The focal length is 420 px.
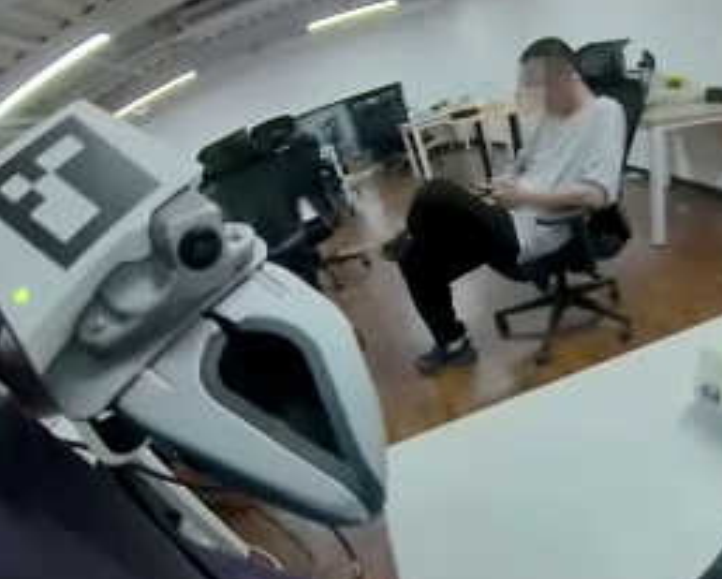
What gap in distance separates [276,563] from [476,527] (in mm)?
1345

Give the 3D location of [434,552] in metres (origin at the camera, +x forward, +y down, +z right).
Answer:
(0.348, 0.247, 0.060)

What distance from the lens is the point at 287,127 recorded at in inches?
123.35

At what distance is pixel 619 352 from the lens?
161.6 centimetres

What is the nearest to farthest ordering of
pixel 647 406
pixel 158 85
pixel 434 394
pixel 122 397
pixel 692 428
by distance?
pixel 122 397, pixel 692 428, pixel 647 406, pixel 434 394, pixel 158 85

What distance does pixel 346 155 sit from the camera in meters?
6.718

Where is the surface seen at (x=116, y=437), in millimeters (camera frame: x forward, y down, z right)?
(171, 55, -107)

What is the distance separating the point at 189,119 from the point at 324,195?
350.0cm

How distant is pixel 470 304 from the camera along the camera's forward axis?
2.453 m

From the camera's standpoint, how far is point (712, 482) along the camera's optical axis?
0.279 metres

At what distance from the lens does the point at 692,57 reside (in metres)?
2.545

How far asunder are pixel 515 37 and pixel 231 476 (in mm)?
5848

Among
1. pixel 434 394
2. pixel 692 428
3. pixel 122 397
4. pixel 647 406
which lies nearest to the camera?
pixel 122 397

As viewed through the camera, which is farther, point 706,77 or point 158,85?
point 158,85

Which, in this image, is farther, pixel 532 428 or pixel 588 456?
pixel 532 428

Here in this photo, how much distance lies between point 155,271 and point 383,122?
683.1 cm

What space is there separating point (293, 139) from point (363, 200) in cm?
281.5

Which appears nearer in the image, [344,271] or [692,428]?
[692,428]

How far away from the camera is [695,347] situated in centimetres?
44.3

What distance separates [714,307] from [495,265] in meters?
1.176

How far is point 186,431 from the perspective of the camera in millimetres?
150

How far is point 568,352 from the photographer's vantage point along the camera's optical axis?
5.744 ft

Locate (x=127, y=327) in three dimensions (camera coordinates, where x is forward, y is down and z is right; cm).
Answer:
(16.2, 1.0, -8.9)
